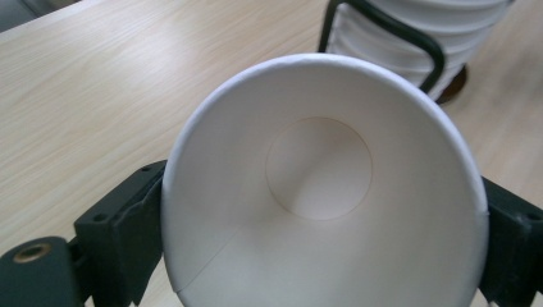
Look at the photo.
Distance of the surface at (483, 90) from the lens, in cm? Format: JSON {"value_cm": 28.8}
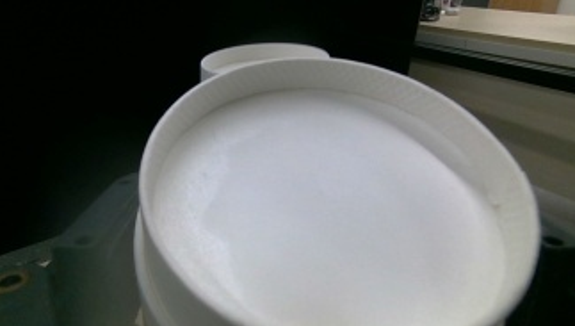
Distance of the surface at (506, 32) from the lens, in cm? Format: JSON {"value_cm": 142.4}
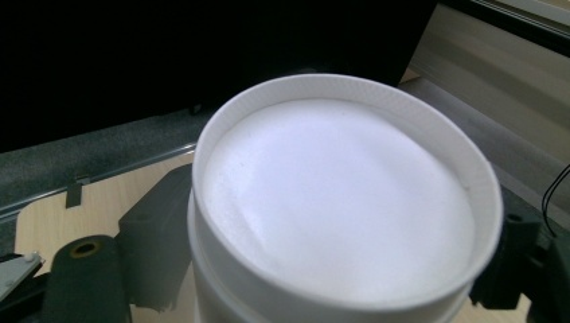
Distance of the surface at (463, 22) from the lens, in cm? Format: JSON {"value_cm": 129.7}
